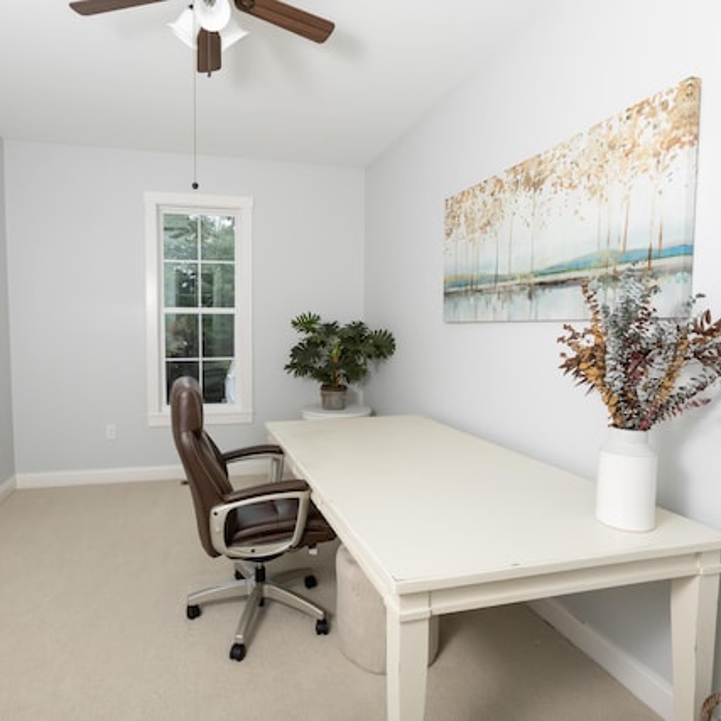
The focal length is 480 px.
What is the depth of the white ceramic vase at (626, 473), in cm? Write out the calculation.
Endpoints: (629, 430), (625, 531)
Actual size ≈ 26.5 cm
Size in pixels = √((629 − 625)² + (531 − 430)²) = 101 px
Depth = focal length × actual size / size in pixels = 480 × 26.5 / 101 = 125.9 cm
